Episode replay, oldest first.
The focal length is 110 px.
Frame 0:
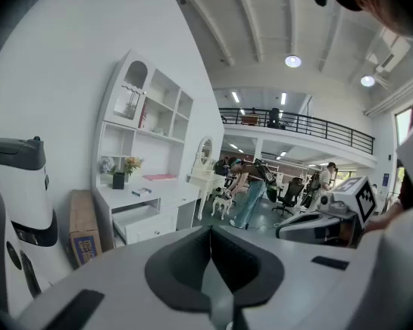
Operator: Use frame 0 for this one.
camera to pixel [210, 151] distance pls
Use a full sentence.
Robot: Pixel [210, 151] lies at roughly 2.70 m from the camera.
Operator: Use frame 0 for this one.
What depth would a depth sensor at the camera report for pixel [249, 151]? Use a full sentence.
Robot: Pixel [249, 151] is at a depth of 5.60 m.
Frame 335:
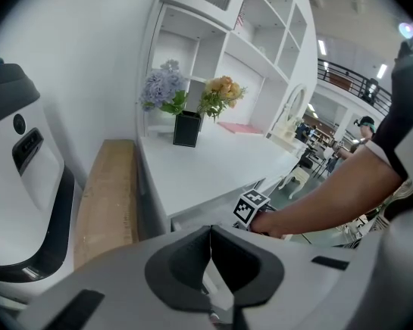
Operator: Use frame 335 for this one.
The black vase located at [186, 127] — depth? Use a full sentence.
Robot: The black vase located at [186, 127] lies at roughly 0.40 m from the camera.
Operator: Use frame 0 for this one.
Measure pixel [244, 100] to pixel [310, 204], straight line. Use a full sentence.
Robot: From pixel [244, 100] to pixel [310, 204] it is 4.89 m.
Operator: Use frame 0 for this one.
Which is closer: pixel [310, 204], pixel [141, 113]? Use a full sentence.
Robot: In the comparison between pixel [310, 204] and pixel [141, 113], the closer to the camera is pixel [141, 113].
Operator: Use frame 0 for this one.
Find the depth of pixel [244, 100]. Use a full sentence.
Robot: The z-distance from the camera to pixel [244, 100] is 4.80 m.
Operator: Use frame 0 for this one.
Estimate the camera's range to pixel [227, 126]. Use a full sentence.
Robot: From the lens, pixel [227, 126] is about 5.02 m away.
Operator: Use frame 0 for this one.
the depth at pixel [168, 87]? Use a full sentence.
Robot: The z-distance from the camera to pixel [168, 87] is 1.25 m.
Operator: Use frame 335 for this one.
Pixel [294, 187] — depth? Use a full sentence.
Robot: The image puts pixel [294, 187] at a depth of 1.83 m.
